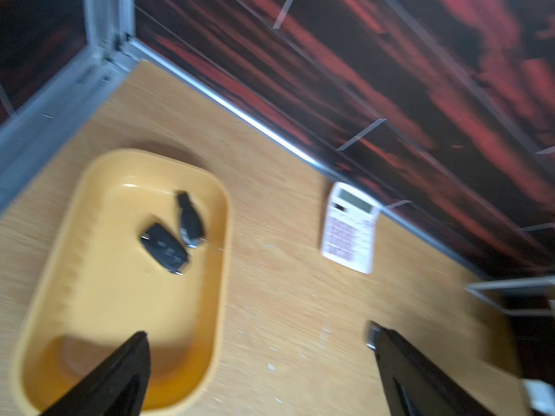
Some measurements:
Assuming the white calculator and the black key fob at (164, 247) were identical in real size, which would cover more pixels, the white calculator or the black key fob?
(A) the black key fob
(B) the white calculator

(A)

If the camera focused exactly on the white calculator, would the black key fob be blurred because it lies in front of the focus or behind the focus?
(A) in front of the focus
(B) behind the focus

(A)

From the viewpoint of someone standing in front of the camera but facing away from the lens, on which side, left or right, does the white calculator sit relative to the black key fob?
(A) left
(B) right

(B)

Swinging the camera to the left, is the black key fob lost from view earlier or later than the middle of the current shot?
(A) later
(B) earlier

(A)

